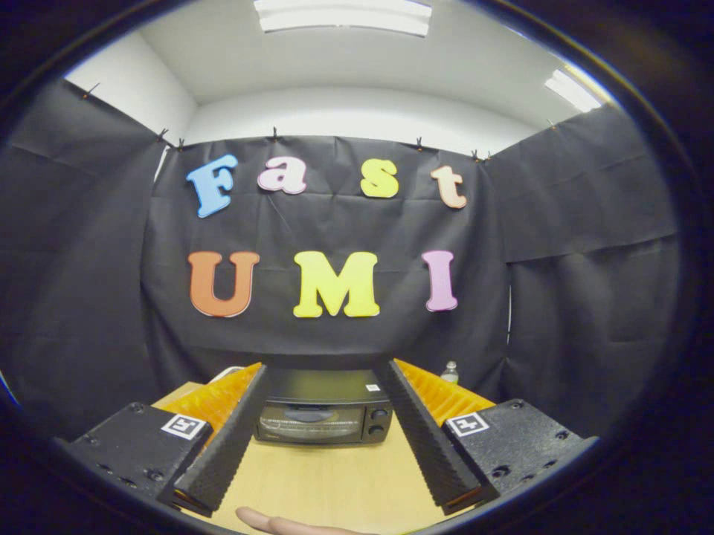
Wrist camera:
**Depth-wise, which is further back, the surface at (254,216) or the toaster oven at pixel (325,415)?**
surface at (254,216)

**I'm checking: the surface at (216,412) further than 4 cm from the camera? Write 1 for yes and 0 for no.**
1

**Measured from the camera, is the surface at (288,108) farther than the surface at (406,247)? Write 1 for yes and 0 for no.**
1

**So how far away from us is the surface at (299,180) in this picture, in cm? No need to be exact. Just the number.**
104

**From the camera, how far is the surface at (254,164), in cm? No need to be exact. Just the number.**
103

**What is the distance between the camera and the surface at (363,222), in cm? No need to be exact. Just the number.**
104

